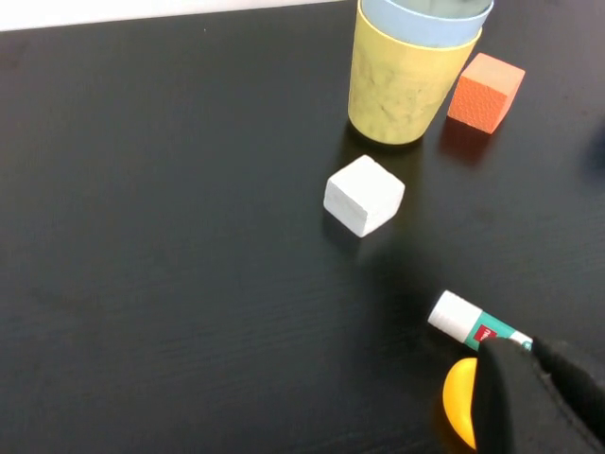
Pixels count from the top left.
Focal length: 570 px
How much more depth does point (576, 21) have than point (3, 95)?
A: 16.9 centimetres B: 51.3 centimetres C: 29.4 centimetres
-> A
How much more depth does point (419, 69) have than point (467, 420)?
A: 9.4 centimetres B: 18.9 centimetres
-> A
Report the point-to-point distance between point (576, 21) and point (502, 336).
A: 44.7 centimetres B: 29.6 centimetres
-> A
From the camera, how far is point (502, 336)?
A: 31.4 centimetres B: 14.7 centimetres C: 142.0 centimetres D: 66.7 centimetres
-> A
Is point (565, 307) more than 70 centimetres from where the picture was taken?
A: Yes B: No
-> B
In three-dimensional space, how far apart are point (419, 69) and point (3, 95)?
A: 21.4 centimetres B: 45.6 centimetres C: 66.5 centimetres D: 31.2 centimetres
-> D
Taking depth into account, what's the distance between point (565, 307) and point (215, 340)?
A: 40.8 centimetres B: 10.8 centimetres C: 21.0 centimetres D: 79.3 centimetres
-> C
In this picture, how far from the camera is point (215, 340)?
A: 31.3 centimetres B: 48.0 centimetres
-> A
